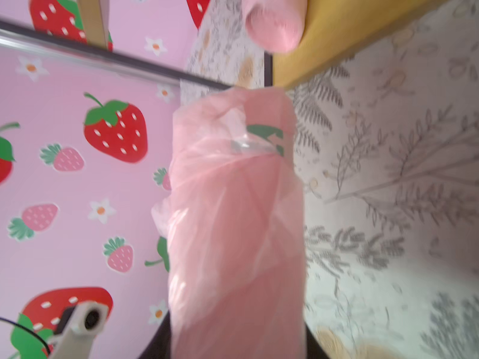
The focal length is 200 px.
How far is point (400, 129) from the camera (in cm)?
12.4
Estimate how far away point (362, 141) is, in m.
0.14
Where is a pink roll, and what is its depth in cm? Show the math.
Pixel: (274, 18)
Endpoints: (245, 26), (304, 26)
Size in the image = 304 - 245 = 59 px
Real size ≈ 5.0 cm
Distance from the camera = focal length × real size / size in the image = 200 × 5.0 / 59 = 16.9 cm
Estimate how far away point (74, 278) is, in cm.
49.7
